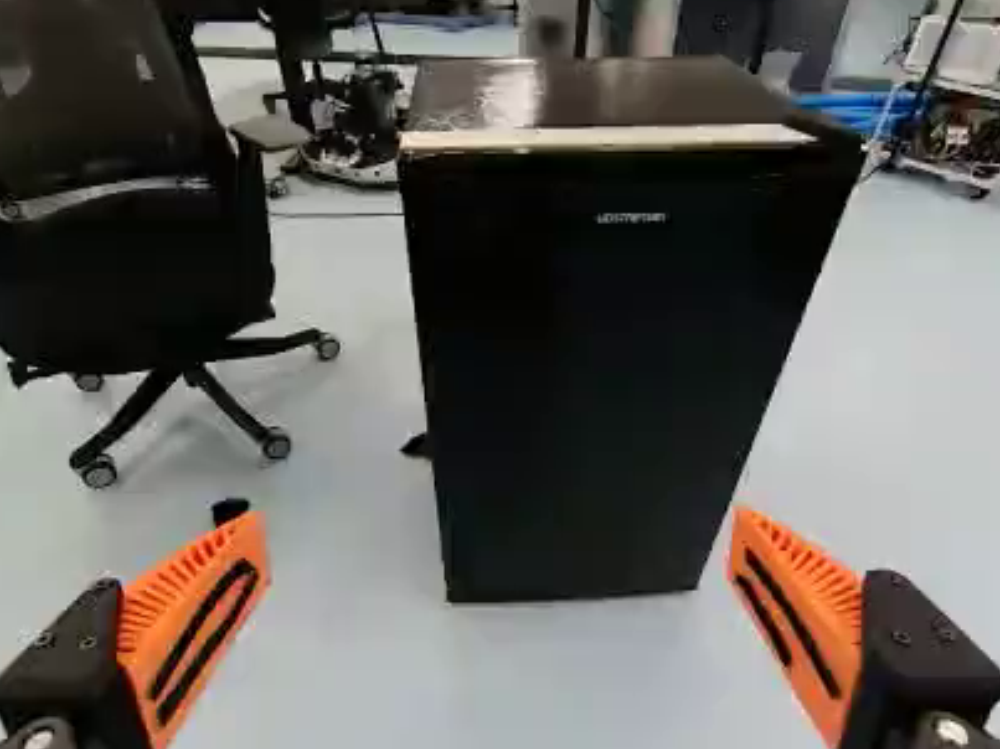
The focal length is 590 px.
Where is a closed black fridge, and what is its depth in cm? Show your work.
Pixel: (624, 360)
Opposite edges: (418, 328), (797, 328)
Size in the image = 797 - 418 = 379 px
True size ≈ 44.4 cm
Depth = focal length * true size / size in the image = 590 * 44.4 / 379 = 69.1 cm
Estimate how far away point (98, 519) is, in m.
1.19
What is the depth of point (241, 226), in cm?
112.5
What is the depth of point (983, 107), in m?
2.29
